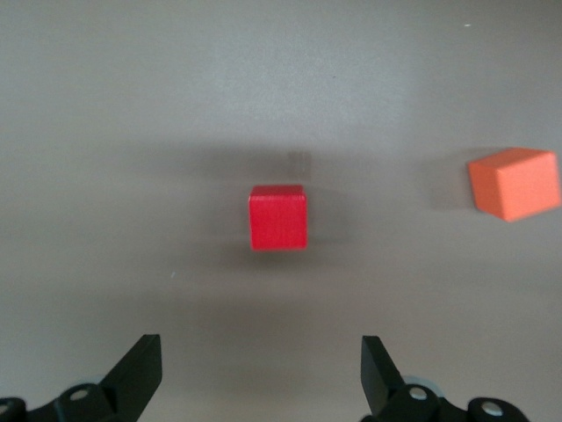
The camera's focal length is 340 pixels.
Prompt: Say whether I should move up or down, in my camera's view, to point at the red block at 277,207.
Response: Looks like up.

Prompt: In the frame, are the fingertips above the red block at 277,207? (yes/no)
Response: No.

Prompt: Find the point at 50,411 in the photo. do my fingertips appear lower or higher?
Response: The fingertips are higher in the photo.

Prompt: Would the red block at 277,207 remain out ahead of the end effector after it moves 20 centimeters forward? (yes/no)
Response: No.

